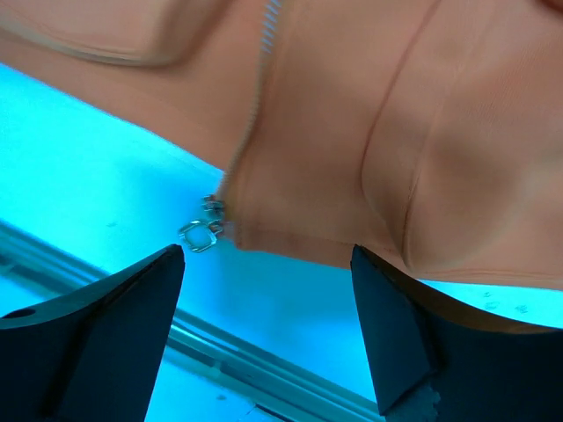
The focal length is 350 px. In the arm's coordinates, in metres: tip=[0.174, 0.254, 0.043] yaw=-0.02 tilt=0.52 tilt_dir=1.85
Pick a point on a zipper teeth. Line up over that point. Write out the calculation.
Zipper teeth: at (268, 28)
Spot straight below the gripper: (279, 225)
Error right in the image ≈ -0.004 m
Error up in the image ≈ 0.090 m
Image right, in the arm's axes = (cos(yaw), sin(yaw)) = (cos(-0.02), sin(-0.02)) = (1.000, -0.020)
Image up, in the arm's axes = (-sin(yaw), cos(yaw)) = (0.020, 1.000)
Move = error right * image right + error up * image up = -0.004 * (1.000, -0.020) + 0.090 * (0.020, 1.000) = (-0.002, 0.090) m
Target = tip + move = (0.174, 0.254) + (-0.002, 0.090) = (0.172, 0.344) m
Length of the move = sqrt((-0.002)^2 + 0.090^2) = 0.090 m
Lined up already (within 0.02 m)? 0.090 >= 0.02, so no
